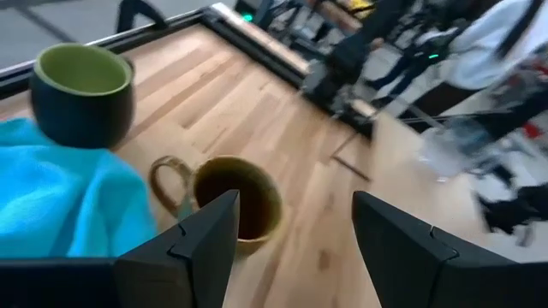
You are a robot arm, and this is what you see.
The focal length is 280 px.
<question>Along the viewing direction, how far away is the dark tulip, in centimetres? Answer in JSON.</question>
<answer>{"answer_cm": null}</answer>
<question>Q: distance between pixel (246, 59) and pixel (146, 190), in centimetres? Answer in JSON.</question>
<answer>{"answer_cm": 46.3}</answer>
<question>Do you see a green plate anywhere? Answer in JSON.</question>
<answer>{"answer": false}</answer>
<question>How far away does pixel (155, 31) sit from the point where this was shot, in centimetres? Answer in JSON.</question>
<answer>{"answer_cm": 55.4}</answer>
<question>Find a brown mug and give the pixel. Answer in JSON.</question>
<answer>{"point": [257, 204]}</answer>
